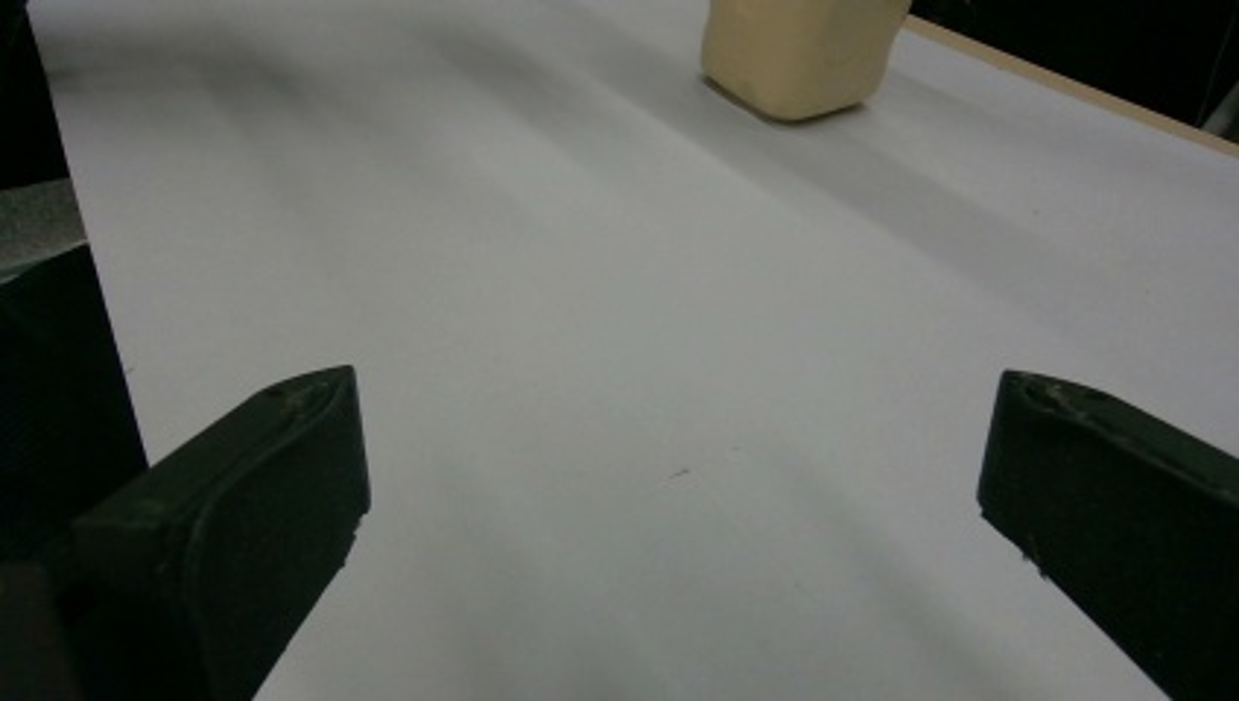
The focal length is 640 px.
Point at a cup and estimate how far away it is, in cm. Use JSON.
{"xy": [802, 54], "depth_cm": 30.6}
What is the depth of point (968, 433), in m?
0.196
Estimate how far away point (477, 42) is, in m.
0.396
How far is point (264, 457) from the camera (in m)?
0.064
